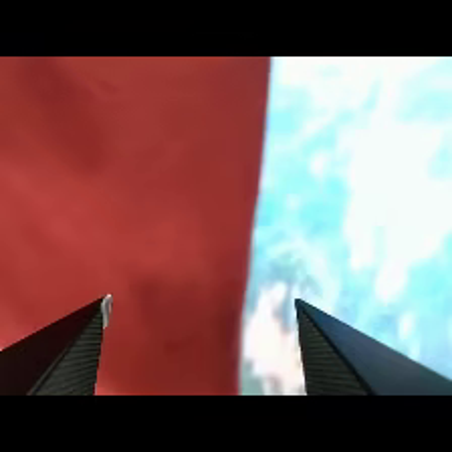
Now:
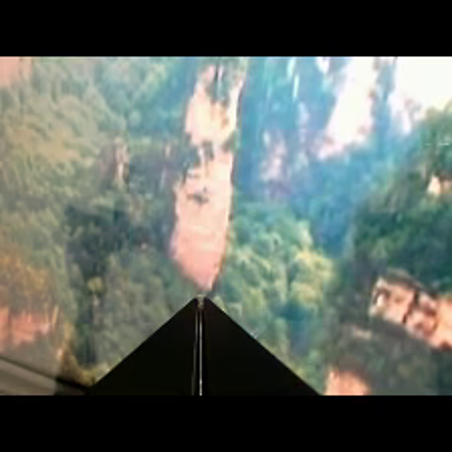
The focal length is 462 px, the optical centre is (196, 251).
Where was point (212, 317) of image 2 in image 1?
on the gripper
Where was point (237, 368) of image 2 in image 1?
on the gripper
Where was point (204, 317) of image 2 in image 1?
on the gripper
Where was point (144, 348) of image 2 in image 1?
on the gripper
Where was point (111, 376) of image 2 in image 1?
on the gripper
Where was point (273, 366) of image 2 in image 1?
on the gripper
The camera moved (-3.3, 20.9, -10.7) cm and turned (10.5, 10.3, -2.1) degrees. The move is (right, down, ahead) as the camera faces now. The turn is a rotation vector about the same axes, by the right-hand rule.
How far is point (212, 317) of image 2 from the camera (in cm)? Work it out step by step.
In image 1: it moves with the camera, so can't triangulate
Depth by eye ≈ 17.4 cm
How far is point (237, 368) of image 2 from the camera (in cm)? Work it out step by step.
In image 1: it moves with the camera, so can't triangulate
Depth by eye ≈ 13.3 cm
